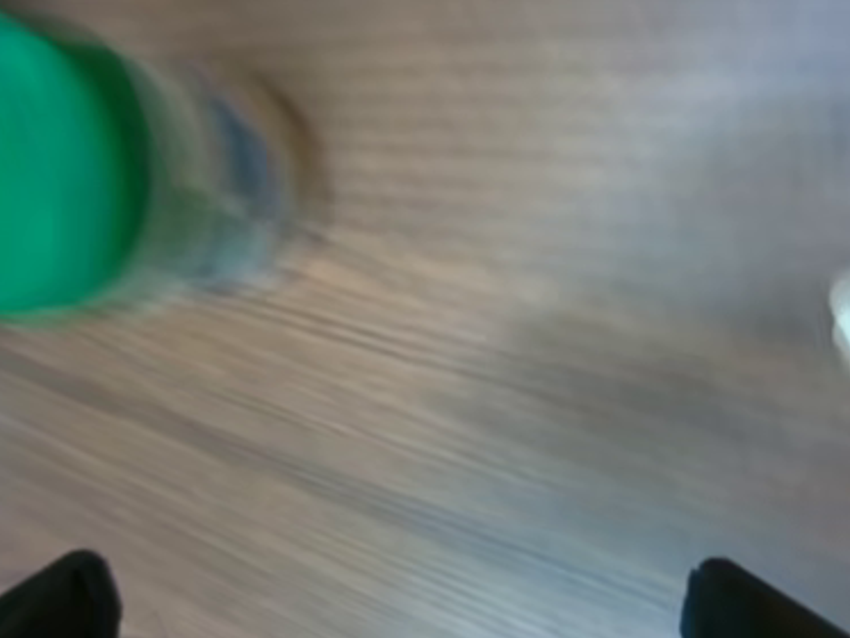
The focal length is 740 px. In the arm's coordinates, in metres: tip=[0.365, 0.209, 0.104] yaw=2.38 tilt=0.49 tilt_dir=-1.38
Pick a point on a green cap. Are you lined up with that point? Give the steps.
Green cap: pixel (5, 133)
Spot straight below the gripper: (580, 392)
Gap right in the picture ~ -0.104 m
Gap up in the picture ~ 0.064 m
Picture right, in the arm's axes = (cos(yaw), sin(yaw)) = (cos(2.38), sin(2.38)) = (-0.724, 0.690)
Picture up, in the arm's axes = (-sin(yaw), cos(yaw)) = (-0.690, -0.724)
Move = gap right * picture right + gap up * picture up = -0.104 * (-0.724, 0.690) + 0.064 * (-0.690, -0.724) = (0.031, -0.118) m
Target = tip + move = (0.365, 0.209) + (0.031, -0.118) = (0.396, 0.091) m
Distance to move = sqrt(0.031**2 + (-0.118)**2) = 0.122 m
Lined up (within 0.02 m)? 0.122 >= 0.02, so no
